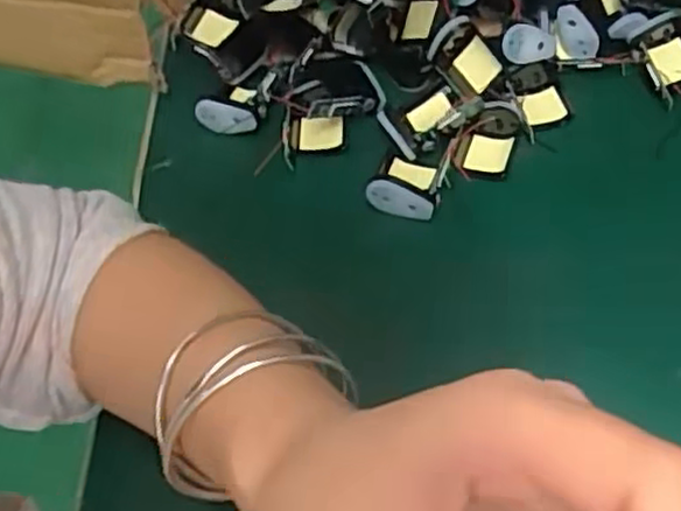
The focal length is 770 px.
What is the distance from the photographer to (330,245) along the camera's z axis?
0.446 m

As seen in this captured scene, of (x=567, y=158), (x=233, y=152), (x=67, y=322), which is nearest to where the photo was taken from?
(x=67, y=322)

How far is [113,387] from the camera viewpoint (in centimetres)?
32.0

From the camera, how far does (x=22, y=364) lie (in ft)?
1.001

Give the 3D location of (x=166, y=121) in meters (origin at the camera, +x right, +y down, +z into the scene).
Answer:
(-0.101, -0.083, 0.503)

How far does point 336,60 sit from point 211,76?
0.073 meters

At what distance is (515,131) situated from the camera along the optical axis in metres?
0.423

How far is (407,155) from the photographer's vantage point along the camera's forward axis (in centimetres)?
43.1

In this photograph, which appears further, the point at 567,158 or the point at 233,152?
the point at 233,152

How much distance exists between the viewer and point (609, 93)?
438 mm

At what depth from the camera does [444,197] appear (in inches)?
16.51

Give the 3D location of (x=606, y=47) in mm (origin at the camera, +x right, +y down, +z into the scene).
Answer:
(161, -127, 439)

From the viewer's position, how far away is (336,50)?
0.480m

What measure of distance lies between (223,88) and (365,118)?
92 millimetres

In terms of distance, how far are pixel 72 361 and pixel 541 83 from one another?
0.295 metres

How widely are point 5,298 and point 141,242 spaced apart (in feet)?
0.156

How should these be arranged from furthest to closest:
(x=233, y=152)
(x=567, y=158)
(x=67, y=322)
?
(x=233, y=152) → (x=567, y=158) → (x=67, y=322)

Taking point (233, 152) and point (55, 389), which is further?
point (233, 152)

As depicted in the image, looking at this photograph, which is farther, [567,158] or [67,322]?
[567,158]

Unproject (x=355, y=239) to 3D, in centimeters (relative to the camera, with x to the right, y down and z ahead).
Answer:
(1.1, -0.9, 44.0)

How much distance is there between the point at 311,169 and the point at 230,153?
49 millimetres

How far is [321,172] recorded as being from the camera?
0.453m

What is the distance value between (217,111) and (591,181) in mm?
215
